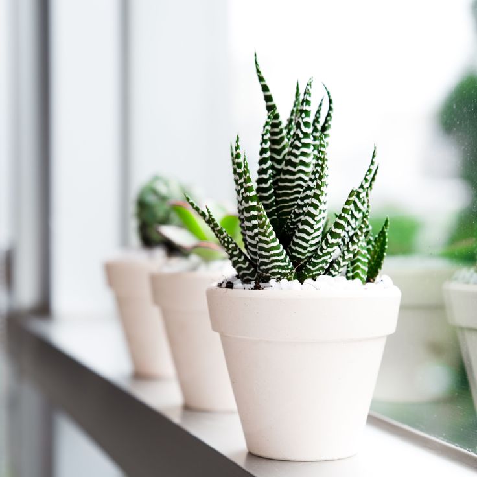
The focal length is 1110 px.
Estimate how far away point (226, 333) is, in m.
0.472
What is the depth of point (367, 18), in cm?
61.4
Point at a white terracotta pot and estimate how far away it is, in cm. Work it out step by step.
Location: (303, 365)
Edges: (303, 291), (303, 460)
Span in pixels = 460 - 291 = 169 px
Actual span: about 7.0 cm
Depth = focal length * actual span / span in pixels = 1110 * 7.0 / 169 = 46.0 cm
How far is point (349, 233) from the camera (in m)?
0.480
